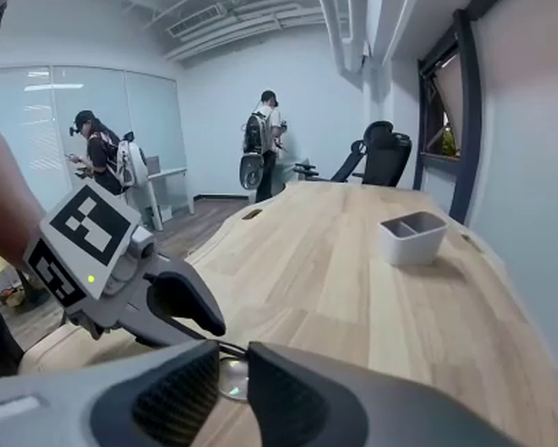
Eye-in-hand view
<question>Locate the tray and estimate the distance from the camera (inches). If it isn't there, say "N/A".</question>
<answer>(413, 235), 14.8 inches</answer>
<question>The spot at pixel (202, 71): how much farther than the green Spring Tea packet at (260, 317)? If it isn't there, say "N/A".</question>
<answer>N/A</answer>
